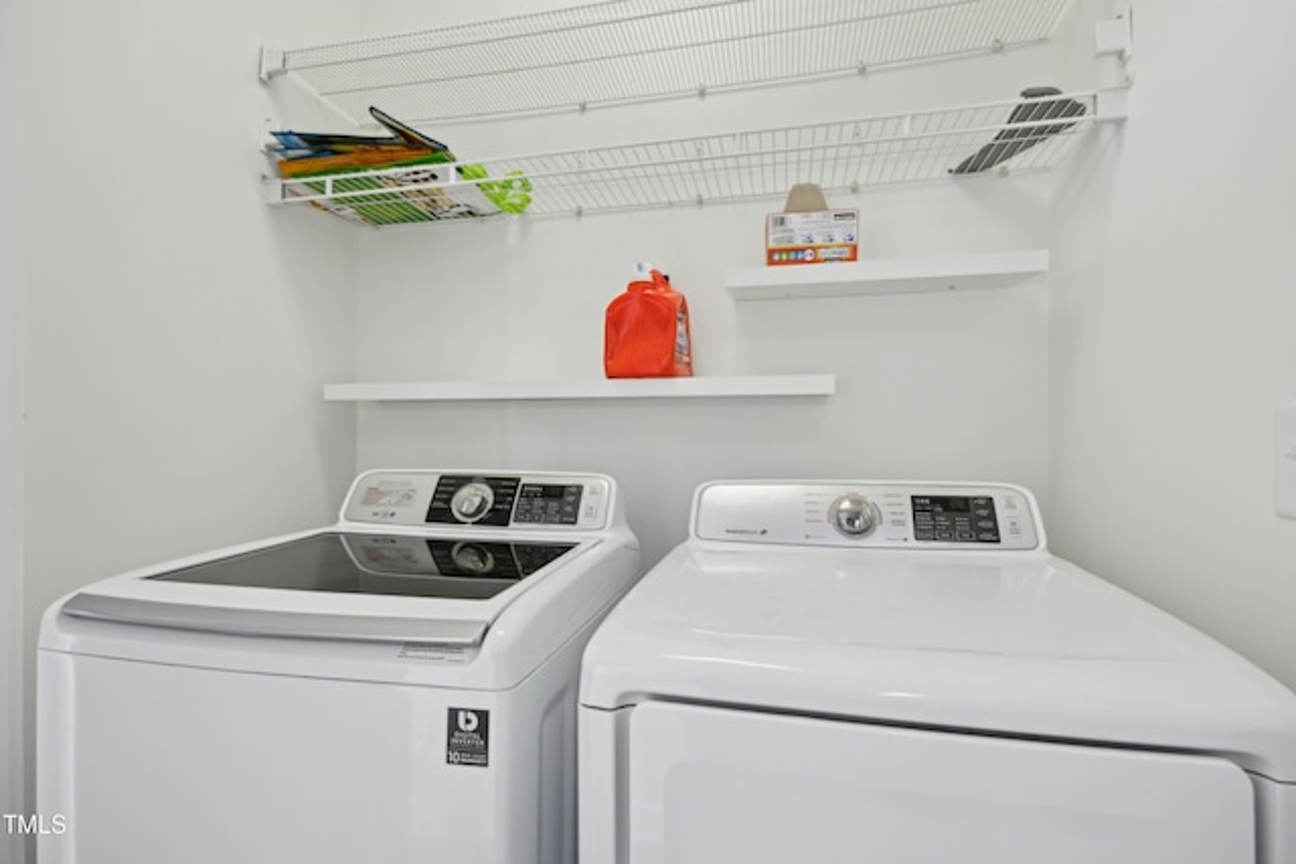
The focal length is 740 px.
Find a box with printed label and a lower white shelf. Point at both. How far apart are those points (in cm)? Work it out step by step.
Box with printed label: pixel (811, 237), depth ≈ 138.7 cm
Lower white shelf: pixel (592, 387), depth ≈ 145.5 cm
Difference in the image plane ≈ 49.8 cm
Depth difference = 145.5 - 138.7 = 6.8 cm
Distance = √(difference in the image plane² + depth difference²) = √(49.8² + 6.8²) = 50.3 cm
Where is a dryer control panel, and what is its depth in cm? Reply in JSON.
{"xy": [867, 514], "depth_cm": 122.9}
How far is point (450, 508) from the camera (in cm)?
139.9
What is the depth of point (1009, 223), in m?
1.438
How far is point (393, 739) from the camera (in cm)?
84.6
